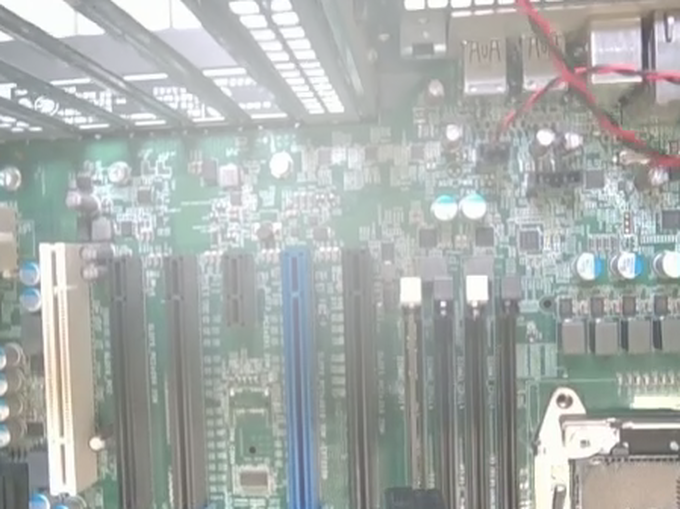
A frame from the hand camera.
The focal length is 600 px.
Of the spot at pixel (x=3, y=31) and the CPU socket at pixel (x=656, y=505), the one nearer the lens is the spot at pixel (x=3, y=31).
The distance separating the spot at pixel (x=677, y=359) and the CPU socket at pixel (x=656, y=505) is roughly 5cm.
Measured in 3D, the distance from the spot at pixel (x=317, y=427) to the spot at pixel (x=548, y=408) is 8cm.
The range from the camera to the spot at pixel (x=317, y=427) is 21cm.
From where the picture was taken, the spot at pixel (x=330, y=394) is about 21cm away.
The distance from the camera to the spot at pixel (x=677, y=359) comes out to 19cm.
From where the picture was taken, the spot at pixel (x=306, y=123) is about 21cm away.
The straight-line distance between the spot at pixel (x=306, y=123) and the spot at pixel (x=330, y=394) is 9cm.
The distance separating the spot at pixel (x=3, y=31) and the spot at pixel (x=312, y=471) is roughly 15cm.
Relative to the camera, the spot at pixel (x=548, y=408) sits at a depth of 19cm.
